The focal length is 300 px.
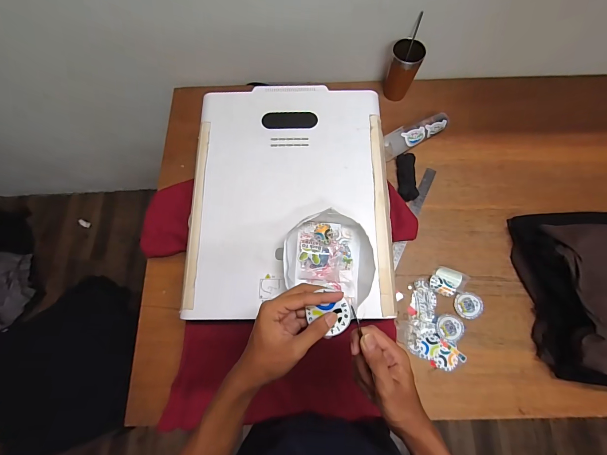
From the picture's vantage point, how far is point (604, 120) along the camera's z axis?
0.879 metres

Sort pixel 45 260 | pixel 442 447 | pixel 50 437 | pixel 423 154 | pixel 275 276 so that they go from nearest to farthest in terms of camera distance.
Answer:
pixel 442 447 → pixel 275 276 → pixel 423 154 → pixel 50 437 → pixel 45 260

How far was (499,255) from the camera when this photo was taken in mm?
753

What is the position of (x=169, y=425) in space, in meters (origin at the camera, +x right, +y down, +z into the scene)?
(-0.279, 0.412, 0.632)

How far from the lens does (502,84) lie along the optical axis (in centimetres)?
92.3

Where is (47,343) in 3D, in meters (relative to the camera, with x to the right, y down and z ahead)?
(-1.055, 0.477, 1.255)

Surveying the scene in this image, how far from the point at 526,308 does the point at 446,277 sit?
0.185 m

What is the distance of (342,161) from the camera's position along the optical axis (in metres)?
0.642

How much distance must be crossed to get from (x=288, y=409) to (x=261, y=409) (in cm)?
5.7

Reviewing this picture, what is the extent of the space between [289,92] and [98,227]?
4.824ft

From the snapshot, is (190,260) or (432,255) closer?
(190,260)

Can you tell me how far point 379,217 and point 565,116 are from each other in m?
0.743

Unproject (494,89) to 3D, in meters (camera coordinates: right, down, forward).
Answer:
(0.574, -0.416, 0.916)

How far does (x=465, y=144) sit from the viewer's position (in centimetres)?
84.1

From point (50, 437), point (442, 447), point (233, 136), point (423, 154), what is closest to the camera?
point (442, 447)

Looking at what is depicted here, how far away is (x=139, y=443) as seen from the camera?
1324 millimetres

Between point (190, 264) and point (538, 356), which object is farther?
point (538, 356)

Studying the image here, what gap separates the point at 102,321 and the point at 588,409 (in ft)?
5.485

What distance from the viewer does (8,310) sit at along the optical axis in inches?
59.08

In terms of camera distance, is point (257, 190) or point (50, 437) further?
point (50, 437)

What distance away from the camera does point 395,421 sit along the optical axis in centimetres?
34.9

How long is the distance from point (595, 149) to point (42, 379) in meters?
2.128

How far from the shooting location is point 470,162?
816mm
